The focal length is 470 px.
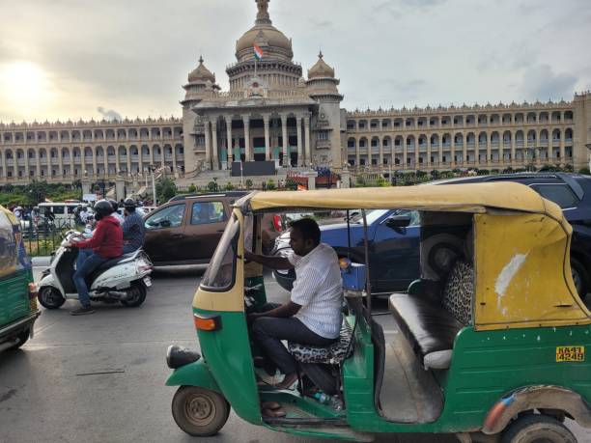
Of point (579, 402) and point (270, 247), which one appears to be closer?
point (579, 402)

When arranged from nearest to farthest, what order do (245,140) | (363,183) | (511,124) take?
(363,183), (245,140), (511,124)

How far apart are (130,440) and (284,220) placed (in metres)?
7.28

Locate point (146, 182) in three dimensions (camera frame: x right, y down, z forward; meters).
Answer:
(-16.00, -4.14, 50.56)

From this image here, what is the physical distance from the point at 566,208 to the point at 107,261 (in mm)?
7413

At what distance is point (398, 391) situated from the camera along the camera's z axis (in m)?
3.49

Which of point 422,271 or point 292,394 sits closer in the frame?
point 292,394

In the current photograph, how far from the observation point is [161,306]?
812 centimetres

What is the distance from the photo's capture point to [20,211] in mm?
28078

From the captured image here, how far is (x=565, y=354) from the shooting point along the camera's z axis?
3.08m

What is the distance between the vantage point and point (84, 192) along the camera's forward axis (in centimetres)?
4978

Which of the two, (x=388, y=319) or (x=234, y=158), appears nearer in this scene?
(x=388, y=319)

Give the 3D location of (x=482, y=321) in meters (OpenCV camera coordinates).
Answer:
(1.22, 0.66, 3.08)

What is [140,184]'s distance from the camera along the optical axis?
168ft

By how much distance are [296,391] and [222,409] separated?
64cm

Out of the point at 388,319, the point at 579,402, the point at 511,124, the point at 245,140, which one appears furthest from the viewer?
the point at 511,124

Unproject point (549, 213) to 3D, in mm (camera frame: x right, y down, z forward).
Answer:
(1667, -51, 3090)

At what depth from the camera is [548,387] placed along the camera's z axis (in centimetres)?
303

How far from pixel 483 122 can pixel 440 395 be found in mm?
82823

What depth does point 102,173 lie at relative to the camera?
262 feet

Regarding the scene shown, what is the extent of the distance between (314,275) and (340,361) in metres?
0.65

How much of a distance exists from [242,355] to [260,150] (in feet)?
210

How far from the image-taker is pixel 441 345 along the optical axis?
3465mm
